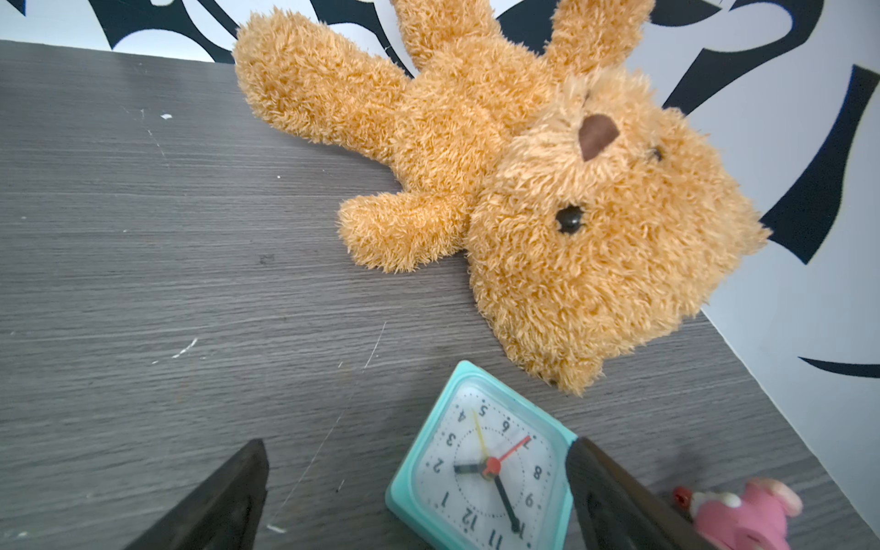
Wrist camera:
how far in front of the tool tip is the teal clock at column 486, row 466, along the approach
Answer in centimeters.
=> It's 1.1 cm.
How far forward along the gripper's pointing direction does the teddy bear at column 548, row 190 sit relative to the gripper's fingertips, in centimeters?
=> That'd be 7.2 cm.
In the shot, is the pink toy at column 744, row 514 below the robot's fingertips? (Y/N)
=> Y.
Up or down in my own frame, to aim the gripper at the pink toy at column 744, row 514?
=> To aim directly at the pink toy at column 744, row 514, the end effector must shift, in its own frame, down.
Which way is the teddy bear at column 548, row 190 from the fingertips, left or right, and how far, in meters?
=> Estimate: 0.052 m to the right.
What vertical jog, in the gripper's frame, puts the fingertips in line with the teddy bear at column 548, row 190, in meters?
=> The gripper's vertical error to the teddy bear at column 548, row 190, expressed in its own frame, is 0.060 m up.
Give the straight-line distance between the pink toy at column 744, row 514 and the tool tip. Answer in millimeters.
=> My estimate: 136 mm.
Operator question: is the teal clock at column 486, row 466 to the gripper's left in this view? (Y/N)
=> N
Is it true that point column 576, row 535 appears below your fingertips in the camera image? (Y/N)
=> Y.
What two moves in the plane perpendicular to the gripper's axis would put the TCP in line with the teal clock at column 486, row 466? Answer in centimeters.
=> The gripper should go 2.3 cm to the right and 2.2 cm down.
